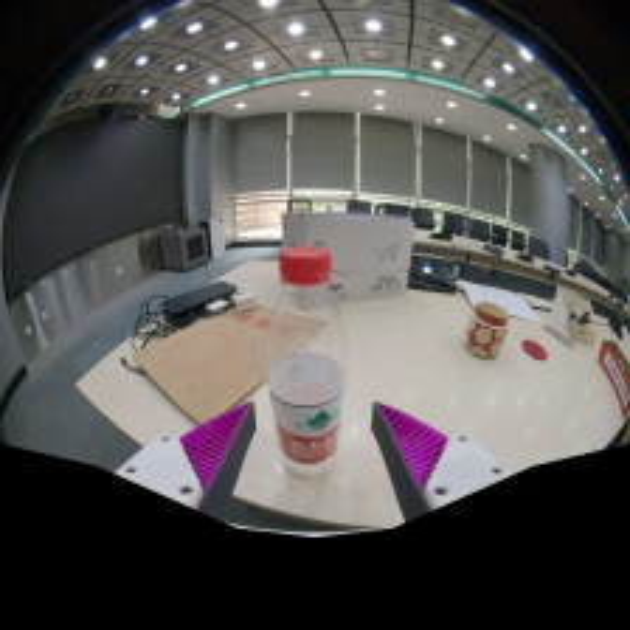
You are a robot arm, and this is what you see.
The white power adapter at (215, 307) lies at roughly 556 mm from the camera.
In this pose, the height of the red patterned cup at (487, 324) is 92 mm.
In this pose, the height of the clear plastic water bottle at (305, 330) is 222 mm.
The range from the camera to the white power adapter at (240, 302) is 563 mm.
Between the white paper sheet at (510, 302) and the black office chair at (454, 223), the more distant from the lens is the black office chair.
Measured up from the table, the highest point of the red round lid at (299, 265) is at 223 mm.
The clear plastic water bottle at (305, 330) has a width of 52 mm.
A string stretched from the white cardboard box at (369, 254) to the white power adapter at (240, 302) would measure 334 mm.
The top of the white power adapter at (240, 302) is 36 mm above the table.
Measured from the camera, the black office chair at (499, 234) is 4286 mm away.
